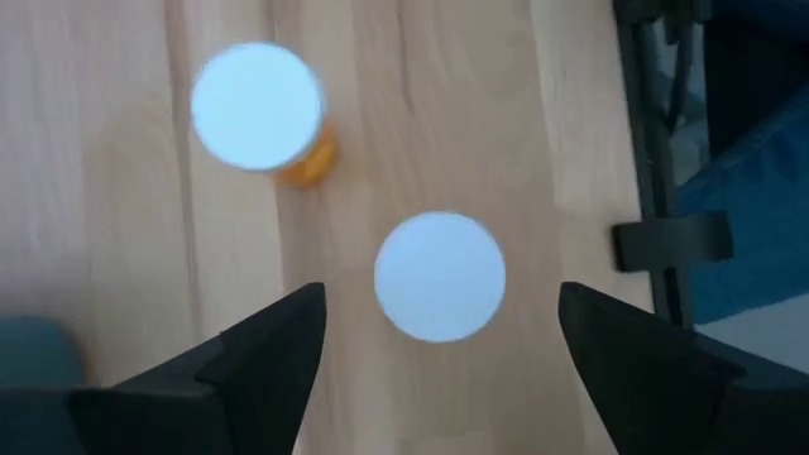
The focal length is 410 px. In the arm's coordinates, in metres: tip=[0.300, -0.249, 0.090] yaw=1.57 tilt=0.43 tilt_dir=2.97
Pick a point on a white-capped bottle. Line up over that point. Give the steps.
White-capped bottle: at (440, 274)
Spot straight below the gripper: (431, 294)
Error right in the image ~ 0.003 m
Error up in the image ~ 0.006 m
Image right, in the arm's axes = (cos(yaw), sin(yaw)) = (cos(1.57), sin(1.57)) = (0.001, 1.000)
Image up, in the arm's axes = (-sin(yaw), cos(yaw)) = (-1.000, 0.001)
Move = error right * image right + error up * image up = 0.003 * (0.001, 1.000) + 0.006 * (-1.000, 0.001) = (-0.006, 0.003) m
New position = tip + move = (0.300, -0.249) + (-0.006, 0.003) = (0.294, -0.246) m
Distance to move = sqrt((-0.006)**2 + 0.003**2) = 0.007 m
Lined up before moving (within 0.02 m)? 0.007 < 0.02, so yes
